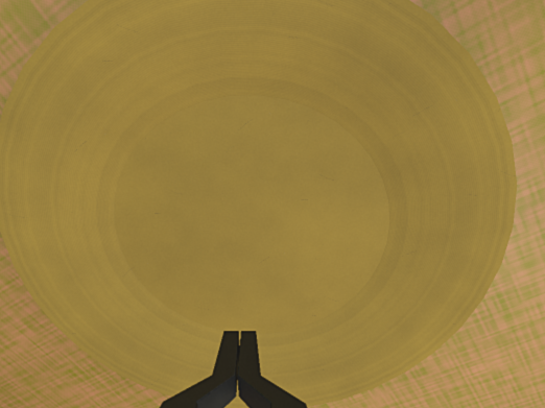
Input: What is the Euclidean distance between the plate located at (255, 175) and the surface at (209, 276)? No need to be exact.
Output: approximately 3 in
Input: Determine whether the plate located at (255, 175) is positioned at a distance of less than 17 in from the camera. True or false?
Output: true
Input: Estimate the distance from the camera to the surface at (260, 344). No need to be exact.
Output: approximately 10 in
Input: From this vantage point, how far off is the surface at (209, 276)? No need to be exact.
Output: approximately 9 in
